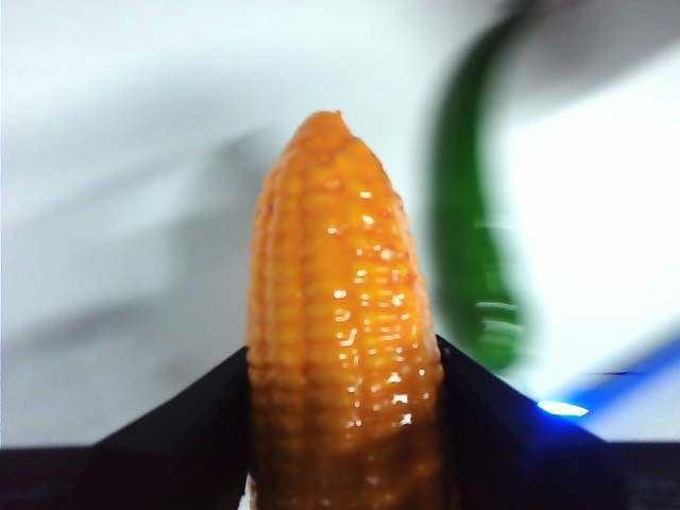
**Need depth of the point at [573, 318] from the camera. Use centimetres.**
approximately 23.3 centimetres

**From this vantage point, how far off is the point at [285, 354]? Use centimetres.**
approximately 10.5 centimetres

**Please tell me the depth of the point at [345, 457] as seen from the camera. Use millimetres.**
approximately 99 millimetres

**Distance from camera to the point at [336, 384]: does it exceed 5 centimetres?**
yes

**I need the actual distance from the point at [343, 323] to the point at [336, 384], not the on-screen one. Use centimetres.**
approximately 1.3 centimetres

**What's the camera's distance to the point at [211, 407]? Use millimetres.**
approximately 101 millimetres

